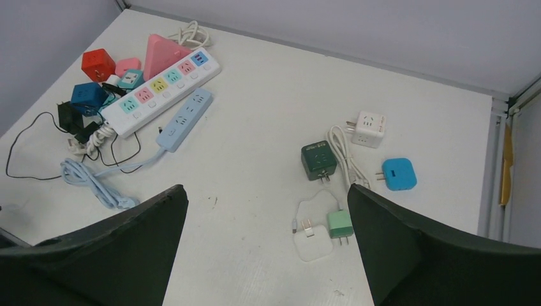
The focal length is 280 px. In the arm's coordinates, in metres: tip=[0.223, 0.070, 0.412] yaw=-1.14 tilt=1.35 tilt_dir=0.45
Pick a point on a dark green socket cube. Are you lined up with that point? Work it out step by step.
Dark green socket cube: pixel (318, 159)
Going straight down, the gripper lands at: (289, 263)
Error right in the image ~ 0.062 m
Error up in the image ~ 0.184 m
Image right, in the arm's axes = (cos(yaw), sin(yaw)) = (cos(-1.14), sin(-1.14)) = (0.418, -0.909)
Image up, in the arm's axes = (-sin(yaw), cos(yaw)) = (0.909, 0.418)
Move = error right * image right + error up * image up = 0.062 * (0.418, -0.909) + 0.184 * (0.909, 0.418) = (0.193, 0.021) m
New position = tip + move = (0.223, 0.070) + (0.193, 0.021) = (0.416, 0.091) m
Length of the move = sqrt(0.193**2 + 0.021**2) = 0.194 m
Lined up (within 0.02 m)? 0.194 >= 0.02, so no
